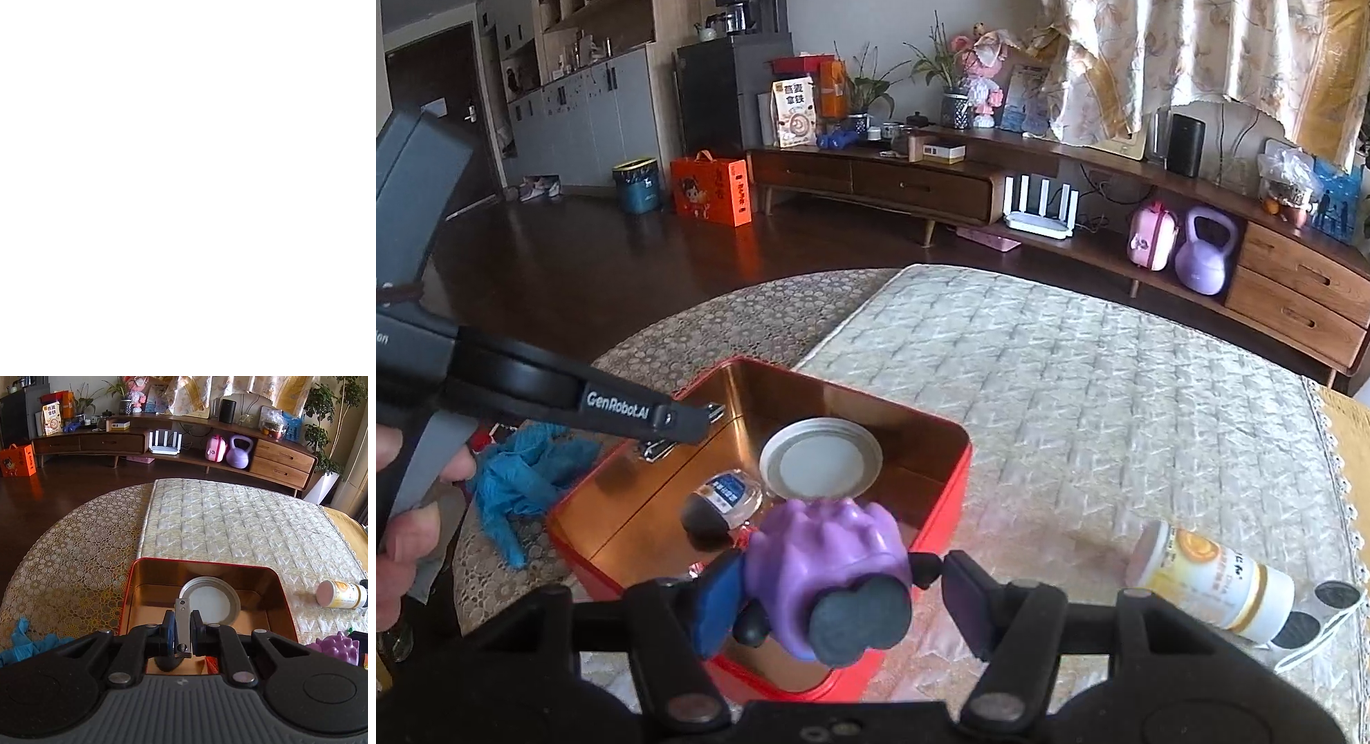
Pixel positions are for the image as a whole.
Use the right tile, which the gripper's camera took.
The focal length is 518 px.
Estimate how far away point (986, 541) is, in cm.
30.4
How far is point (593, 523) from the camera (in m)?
0.283
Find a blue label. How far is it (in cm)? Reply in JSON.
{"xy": [724, 500], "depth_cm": 30.4}
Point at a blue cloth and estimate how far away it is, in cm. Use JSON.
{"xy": [520, 474], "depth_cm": 30.2}
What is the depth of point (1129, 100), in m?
1.183
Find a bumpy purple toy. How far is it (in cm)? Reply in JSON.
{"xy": [828, 556], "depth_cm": 12.7}
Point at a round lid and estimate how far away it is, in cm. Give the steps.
Location: (821, 461)
Edges: (759, 460), (882, 457)
Size in pixels = sqrt((882 - 759)^2 + (460 - 457)^2) = 123 px
Physical size: about 7.7 cm
Depth = focal length * physical size / size in pixels = 518 * 7.7 / 123 = 32.4 cm
